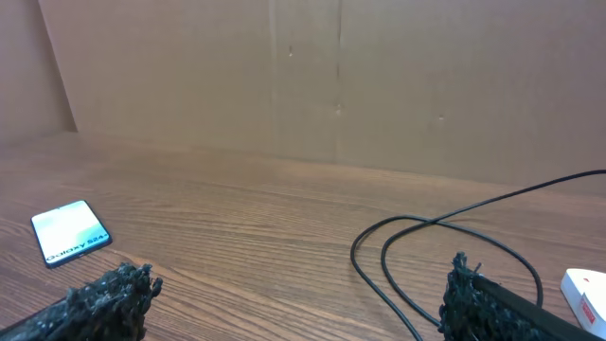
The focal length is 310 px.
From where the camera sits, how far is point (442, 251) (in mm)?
393

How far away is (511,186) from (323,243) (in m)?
0.380

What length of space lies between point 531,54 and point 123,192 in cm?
72.8

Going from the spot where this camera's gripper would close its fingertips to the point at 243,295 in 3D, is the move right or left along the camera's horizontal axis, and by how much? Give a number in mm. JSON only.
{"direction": "left", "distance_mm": 62}

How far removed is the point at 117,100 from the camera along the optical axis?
2.719 feet

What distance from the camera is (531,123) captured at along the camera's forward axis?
508 millimetres

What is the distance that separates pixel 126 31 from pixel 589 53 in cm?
90.0

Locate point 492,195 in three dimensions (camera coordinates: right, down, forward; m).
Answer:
(0.326, 0.045, 0.518)

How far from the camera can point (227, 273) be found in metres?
0.369

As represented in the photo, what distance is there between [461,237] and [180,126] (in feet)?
2.205

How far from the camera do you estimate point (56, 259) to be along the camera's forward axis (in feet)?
1.271

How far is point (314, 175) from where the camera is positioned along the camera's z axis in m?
0.612

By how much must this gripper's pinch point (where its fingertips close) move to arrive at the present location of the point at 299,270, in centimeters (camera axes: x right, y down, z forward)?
(-0.1, 8.7, 27.4)

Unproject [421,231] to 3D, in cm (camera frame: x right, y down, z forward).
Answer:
(17.2, 8.8, 43.4)

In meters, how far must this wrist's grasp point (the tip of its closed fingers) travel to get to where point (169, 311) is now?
0.285

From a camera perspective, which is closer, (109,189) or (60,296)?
(60,296)

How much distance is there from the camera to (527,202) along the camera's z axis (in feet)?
1.626

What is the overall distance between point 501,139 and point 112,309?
2.012 ft

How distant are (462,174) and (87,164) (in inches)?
31.68

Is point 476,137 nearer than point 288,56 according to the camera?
Yes

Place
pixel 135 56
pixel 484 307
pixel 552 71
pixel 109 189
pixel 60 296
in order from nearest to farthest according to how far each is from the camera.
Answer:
pixel 484 307
pixel 60 296
pixel 552 71
pixel 109 189
pixel 135 56

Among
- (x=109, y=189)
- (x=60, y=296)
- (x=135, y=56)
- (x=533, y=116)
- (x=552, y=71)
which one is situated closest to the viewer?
(x=60, y=296)

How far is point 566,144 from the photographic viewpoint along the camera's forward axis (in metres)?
0.502

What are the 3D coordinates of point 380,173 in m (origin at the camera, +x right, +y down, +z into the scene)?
(0.157, 0.009, 0.608)

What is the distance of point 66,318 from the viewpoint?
0.061 metres

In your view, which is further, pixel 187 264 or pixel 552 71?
pixel 552 71

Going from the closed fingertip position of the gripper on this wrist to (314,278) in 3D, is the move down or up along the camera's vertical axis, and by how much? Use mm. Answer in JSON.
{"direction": "down", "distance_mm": 93}
